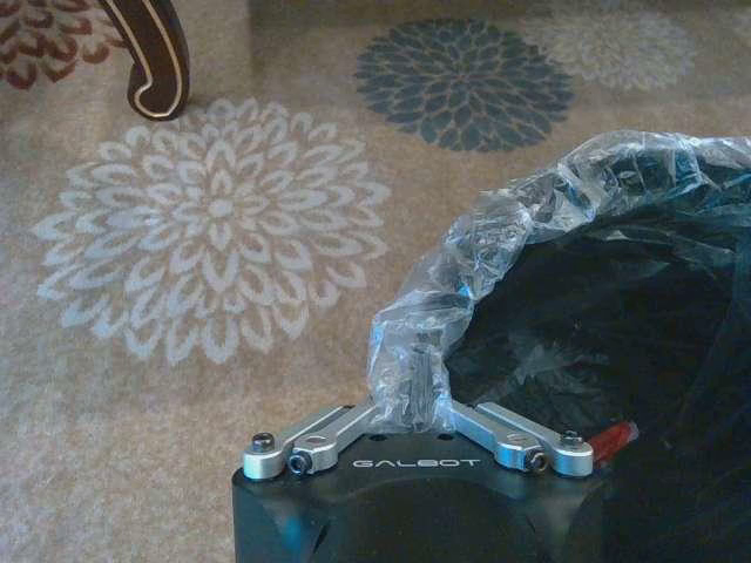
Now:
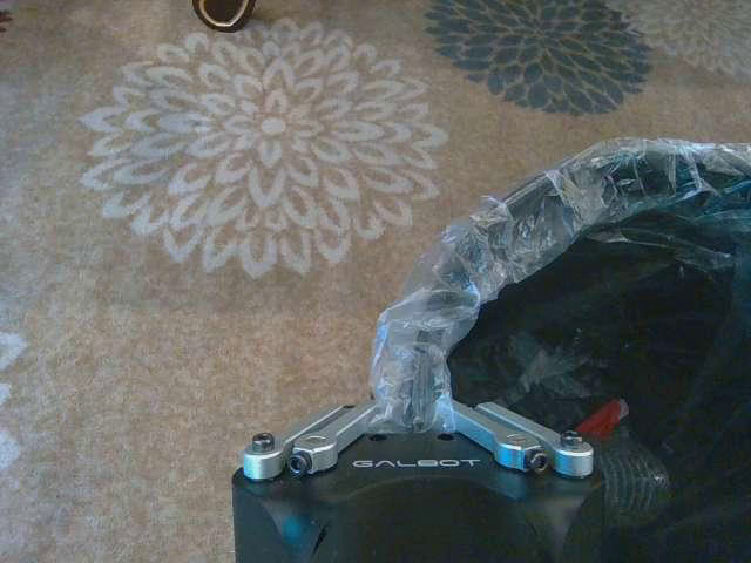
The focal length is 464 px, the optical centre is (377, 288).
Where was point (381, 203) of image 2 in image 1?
[334, 268]
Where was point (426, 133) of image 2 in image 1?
[369, 191]
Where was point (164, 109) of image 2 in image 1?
[113, 207]
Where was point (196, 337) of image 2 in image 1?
[168, 434]
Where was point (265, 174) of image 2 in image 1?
[218, 257]
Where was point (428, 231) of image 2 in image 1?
[383, 289]
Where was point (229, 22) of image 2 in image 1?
[166, 112]
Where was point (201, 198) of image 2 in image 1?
[158, 292]
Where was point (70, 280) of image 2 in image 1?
[37, 397]
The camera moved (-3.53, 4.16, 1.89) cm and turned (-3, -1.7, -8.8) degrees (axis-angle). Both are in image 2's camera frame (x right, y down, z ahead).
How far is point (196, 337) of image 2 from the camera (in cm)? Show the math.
In image 1: (168, 434)
Lens distortion: small
Without the rotation = (168, 434) rotated by (3, 1.7, 8.8) degrees = (169, 375)
Shift in y = 375 - 337 = 38 px
Pixels from centre = 375 - 288 = 87 px
Depth = (focal length * move down - pixels from centre * move ahead) / shift = (464 * 4.16 - 87 * 1.89) / 38 = (1930.24 - 164.43) / 38 = 1765.81 / 38 = 46.5 cm
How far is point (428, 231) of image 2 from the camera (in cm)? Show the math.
In image 1: (383, 289)
Lens distortion: small
Without the rotation = (383, 289) rotated by (3, 1.7, 8.8) degrees = (398, 267)
Shift in y = 267 - 231 = 36 px
Pixels from centre = 267 - 288 = -21 px
Depth = (focal length * move down - pixels from centre * move ahead) / shift = (464 * 4.16 - (-21) * 1.89) / 36 = (1930.24 - (-39.69)) / 36 = 1969.93 / 36 = 54.7 cm
